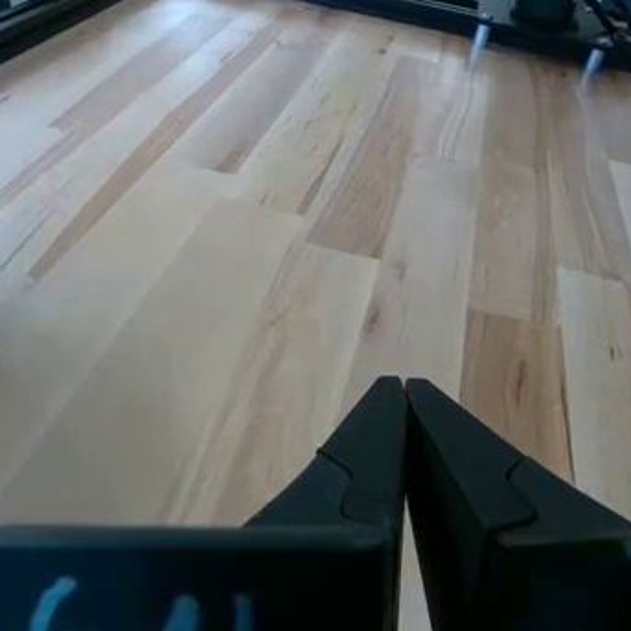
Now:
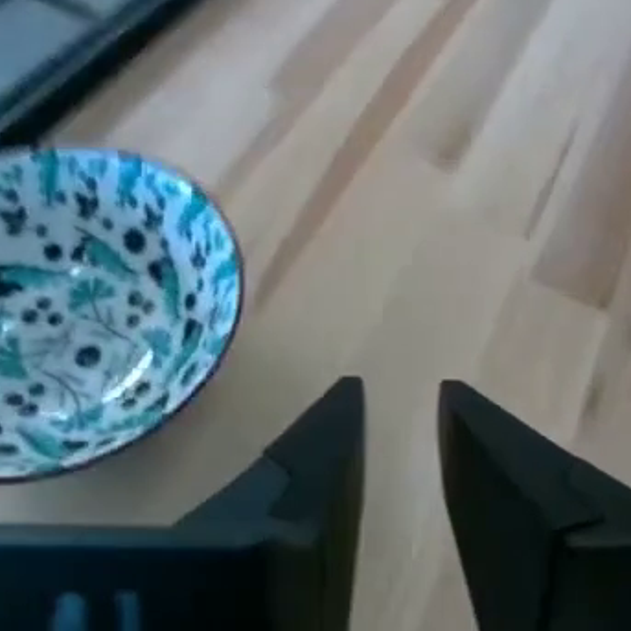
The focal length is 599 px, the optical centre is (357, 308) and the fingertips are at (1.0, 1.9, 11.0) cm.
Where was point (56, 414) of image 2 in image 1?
out of view
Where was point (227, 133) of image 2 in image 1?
[6, 158]
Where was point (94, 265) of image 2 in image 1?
out of view
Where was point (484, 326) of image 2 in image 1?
[264, 279]
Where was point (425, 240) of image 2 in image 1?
[205, 222]
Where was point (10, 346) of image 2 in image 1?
out of view
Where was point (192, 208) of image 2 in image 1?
out of view
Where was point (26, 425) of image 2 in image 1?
out of view
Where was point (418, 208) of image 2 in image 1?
[198, 200]
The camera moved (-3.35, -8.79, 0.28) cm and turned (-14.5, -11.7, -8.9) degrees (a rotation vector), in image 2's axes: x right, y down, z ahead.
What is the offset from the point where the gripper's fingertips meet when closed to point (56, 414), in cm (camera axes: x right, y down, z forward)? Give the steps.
Match in image 1: out of view, so can't triangulate
Estimated depth ≈ 20.8 cm
Right of the camera = (x − centre x) × depth / focal length = (56 − 357) × 20.8 / 599 = -10.5 cm
Down from the camera = (y − centre y) × depth / focal length = (414 − 308) × 20.8 / 599 = 3.7 cm
Offset = (right, down, depth) − fingertips = (-10.5, 3.7, 20.8) − (1.0, 1.9, 11.0) = (-11.5, 1.8, 9.8) cm
Between the fingers? no
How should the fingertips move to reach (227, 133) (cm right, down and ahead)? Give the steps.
Match in image 1: (6, 158)
Lens distortion: small
Corrected for the turn = (6, 158) rotated by (14.5, 11.7, 8.9) degrees = (165, -41)
Parallax in y = -41 − 133 = -174 px
Pixels from centre = -41 − 308 = -349 px
Depth = (focal length × move down − pixels from centre × move ahead) / parallax = (599 × (-8.79) − (-349) × 0.28) / (-174) = (-5265.21 − (-97.72)) / (-174) = -5167.49 / (-174) = 29.7 cm
Right of the camera = (x − centre x) × depth / focal length = (227 − 357) × 29.7 / 599 = -6.4 cm
Down from the camera = (y − centre y) × depth / focal length = (133 − 308) × 29.7 / 599 = -8.7 cm
Offset = (right, down, depth) − fingertips = (-6.4, -8.7, 29.7) − (1.0, 1.9, 11.0) = (-7.4, -10.6, 18.7) cm
Between the fingers? no
